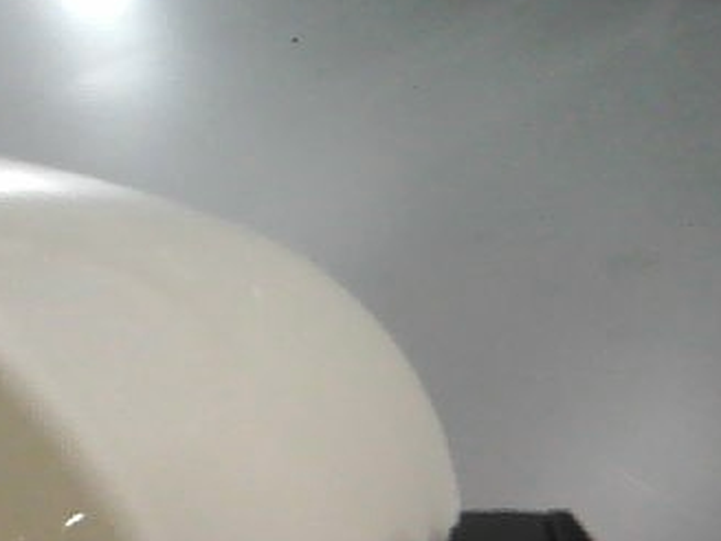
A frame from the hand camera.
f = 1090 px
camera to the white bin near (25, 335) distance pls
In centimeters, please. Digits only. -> 11.3
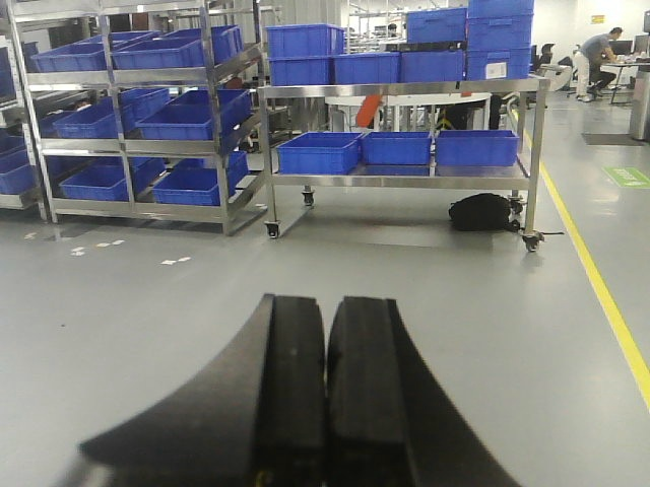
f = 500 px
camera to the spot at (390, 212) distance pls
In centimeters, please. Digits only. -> 326.8
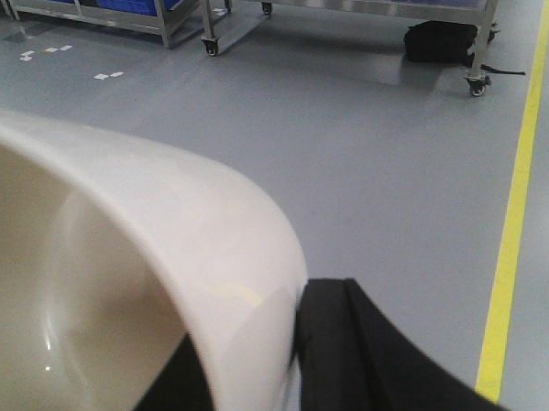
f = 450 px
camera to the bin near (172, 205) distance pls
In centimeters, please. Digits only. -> 9.5
